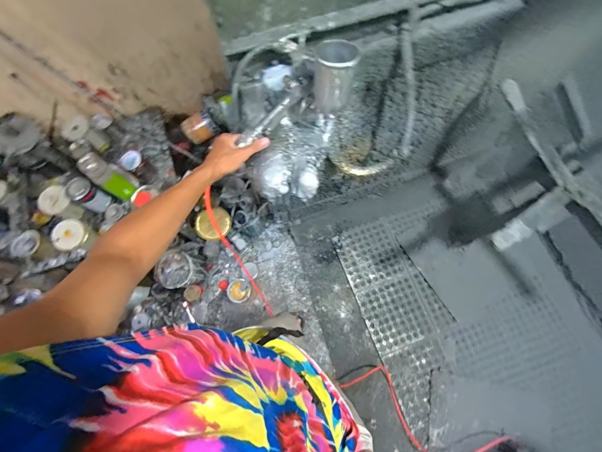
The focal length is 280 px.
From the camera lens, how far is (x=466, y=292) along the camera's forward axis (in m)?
1.404

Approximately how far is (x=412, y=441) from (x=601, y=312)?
3.441 ft

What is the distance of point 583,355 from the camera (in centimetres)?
129.3

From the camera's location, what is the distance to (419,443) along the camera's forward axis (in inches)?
46.58

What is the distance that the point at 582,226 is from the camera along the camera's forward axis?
1.328 m

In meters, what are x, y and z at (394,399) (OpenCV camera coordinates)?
(0.421, 0.779, 1.249)

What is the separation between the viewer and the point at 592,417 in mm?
1253

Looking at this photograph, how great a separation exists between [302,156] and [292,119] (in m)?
0.103

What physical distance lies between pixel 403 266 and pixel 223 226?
3.044ft

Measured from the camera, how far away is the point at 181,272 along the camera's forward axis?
1270 millimetres

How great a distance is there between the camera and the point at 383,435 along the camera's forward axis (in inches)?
47.65

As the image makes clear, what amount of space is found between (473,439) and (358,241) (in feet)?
3.219

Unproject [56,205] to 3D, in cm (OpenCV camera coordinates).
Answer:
(-77.0, -6.3, 87.3)

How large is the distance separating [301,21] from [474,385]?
1556 mm

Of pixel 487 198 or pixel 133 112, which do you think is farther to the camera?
pixel 487 198

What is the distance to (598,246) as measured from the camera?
1281mm

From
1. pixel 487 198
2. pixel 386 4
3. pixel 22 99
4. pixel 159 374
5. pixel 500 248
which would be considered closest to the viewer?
pixel 159 374

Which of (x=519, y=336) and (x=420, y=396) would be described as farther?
(x=519, y=336)

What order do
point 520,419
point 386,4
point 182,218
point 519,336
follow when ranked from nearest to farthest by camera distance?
point 182,218 < point 386,4 < point 520,419 < point 519,336

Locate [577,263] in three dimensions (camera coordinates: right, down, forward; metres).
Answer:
(1.341, 0.179, 1.344)

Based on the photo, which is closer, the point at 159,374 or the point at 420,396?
the point at 159,374

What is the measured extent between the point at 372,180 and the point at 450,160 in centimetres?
48.7

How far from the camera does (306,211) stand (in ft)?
4.841
